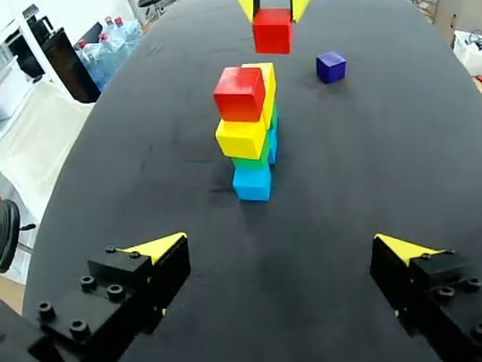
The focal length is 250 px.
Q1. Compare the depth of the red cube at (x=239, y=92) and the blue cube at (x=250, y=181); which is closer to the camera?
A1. red cube

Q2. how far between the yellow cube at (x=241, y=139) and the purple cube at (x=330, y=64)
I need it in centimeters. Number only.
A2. 19.6

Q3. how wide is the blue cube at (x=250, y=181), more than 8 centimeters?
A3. No

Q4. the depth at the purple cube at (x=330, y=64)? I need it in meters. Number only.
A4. 0.323

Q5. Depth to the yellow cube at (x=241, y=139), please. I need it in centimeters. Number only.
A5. 18.8

